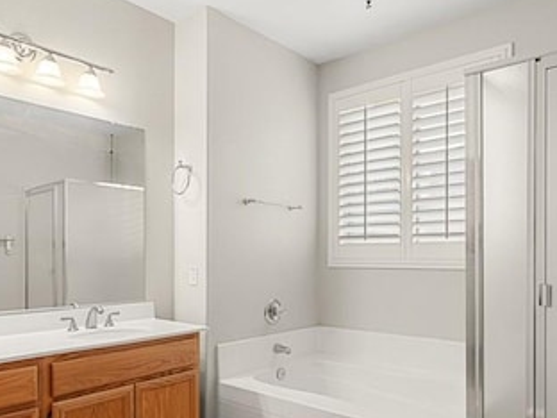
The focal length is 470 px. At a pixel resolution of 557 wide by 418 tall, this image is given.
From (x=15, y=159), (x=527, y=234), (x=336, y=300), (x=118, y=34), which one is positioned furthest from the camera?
(x=336, y=300)

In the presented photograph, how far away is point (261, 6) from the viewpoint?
3047 millimetres

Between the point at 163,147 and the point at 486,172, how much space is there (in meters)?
2.00

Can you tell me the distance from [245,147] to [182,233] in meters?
0.71

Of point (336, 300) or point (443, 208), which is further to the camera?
point (336, 300)

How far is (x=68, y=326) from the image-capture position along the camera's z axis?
8.23 feet

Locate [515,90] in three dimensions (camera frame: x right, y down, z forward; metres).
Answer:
(0.95, -0.47, 1.91)

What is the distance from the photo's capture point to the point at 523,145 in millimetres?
1864

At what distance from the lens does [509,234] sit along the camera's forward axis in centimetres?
186

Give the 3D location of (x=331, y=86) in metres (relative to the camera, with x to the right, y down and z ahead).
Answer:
(0.42, -0.94, 3.80)

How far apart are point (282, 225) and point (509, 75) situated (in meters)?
1.89

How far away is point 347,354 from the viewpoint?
3457 millimetres

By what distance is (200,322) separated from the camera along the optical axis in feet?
9.43

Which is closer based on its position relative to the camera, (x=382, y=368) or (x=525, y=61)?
(x=525, y=61)

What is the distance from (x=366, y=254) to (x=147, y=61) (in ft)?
6.51

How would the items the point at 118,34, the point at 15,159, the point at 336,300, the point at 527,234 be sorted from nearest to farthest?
1. the point at 527,234
2. the point at 15,159
3. the point at 118,34
4. the point at 336,300

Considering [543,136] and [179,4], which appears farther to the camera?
[179,4]

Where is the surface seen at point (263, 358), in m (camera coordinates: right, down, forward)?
(-0.10, 1.05, 3.15)

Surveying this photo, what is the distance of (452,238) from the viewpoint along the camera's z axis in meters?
3.02

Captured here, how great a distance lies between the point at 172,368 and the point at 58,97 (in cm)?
160

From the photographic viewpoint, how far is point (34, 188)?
2.53 metres

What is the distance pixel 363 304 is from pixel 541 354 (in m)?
1.76

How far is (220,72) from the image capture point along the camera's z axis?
122 inches
